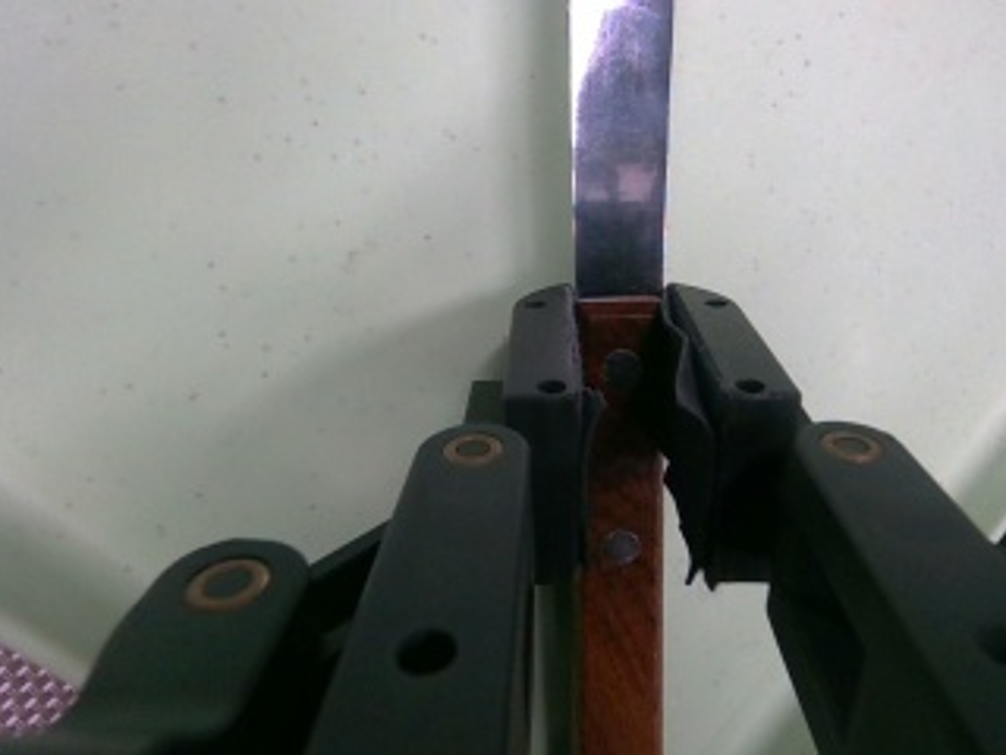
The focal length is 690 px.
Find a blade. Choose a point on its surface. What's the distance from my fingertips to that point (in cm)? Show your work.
Where the fingertips would meet: at (602, 348), depth ~ 10.8 cm
Blade: at (620, 33), depth ~ 9.0 cm
Forward = object depth - fingertip depth = 9.0 - 10.8 = -1.8 cm
Right of the fingertips ~ 0.2 cm
Down from the fingertips ~ -4.1 cm
Distance = sqrt(forward**2 + right**2 + down**2) = sqrt((-1.8)**2 + 0.2**2 + (-4.1)**2) = 4.5 cm
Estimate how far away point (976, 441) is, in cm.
15.7
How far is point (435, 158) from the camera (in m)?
0.10
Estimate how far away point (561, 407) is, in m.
0.08
